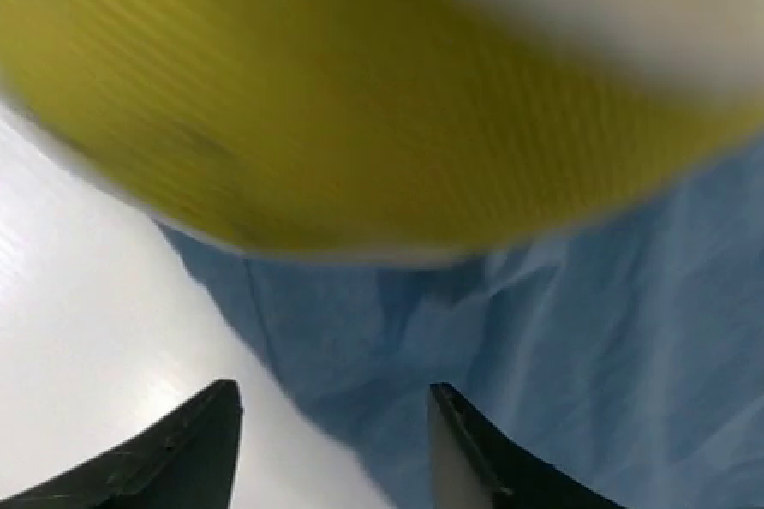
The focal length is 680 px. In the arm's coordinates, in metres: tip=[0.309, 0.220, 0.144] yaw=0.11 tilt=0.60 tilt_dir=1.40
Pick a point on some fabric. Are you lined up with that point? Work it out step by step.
Fabric: pixel (687, 352)
Going straight down, the gripper lands at: (290, 272)
Error right in the picture: about 0.172 m
Error up in the picture: about -0.042 m
Picture right, in the arm's axes = (cos(yaw), sin(yaw)) = (cos(0.11), sin(0.11)) = (0.994, 0.110)
Picture up, in the arm's axes = (-sin(yaw), cos(yaw)) = (-0.110, 0.994)
Move = error right * picture right + error up * picture up = 0.172 * (0.994, 0.110) + (-0.042) * (-0.110, 0.994) = (0.176, -0.023) m
Target = tip + move = (0.309, 0.220) + (0.176, -0.023) = (0.485, 0.197) m
Length of the move = sqrt(0.176^2 + (-0.023)^2) = 0.177 m
Lined up (within 0.02 m)? 0.177 >= 0.02, so no
